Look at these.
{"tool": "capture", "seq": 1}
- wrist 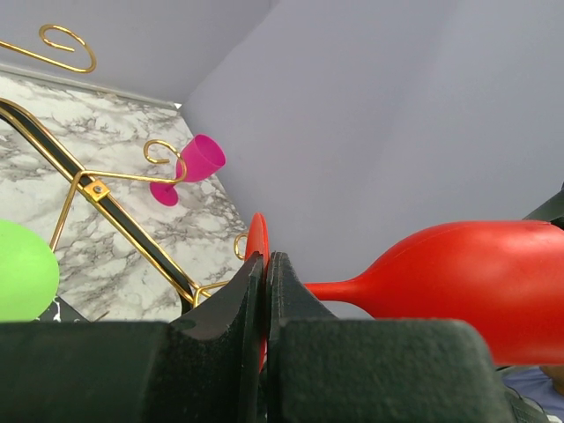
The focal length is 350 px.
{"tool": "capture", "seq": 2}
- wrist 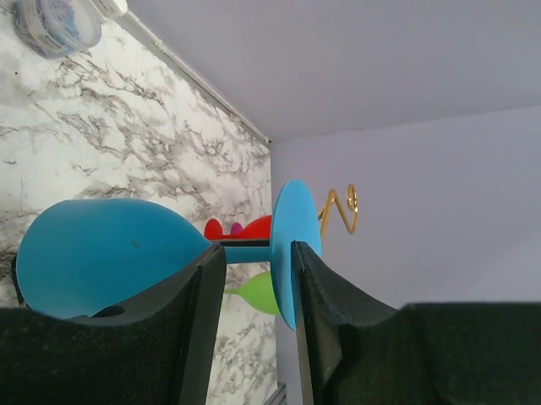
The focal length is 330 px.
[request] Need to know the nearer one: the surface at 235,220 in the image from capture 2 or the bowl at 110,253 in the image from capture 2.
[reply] bowl at 110,253 in the image from capture 2
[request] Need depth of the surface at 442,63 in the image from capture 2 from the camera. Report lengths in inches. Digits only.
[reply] 26
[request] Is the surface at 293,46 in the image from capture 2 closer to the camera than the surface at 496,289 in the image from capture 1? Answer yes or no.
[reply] no
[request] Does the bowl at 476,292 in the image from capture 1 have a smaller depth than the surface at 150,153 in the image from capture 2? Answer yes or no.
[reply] yes
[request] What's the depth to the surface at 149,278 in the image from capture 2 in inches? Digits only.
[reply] 7
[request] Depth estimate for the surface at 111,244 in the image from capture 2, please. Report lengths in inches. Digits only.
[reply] 7
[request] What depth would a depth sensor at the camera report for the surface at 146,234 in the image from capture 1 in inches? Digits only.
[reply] 12
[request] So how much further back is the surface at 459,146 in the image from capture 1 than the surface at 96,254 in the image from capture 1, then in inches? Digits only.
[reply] 7
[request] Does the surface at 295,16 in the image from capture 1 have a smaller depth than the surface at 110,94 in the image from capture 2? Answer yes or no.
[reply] no
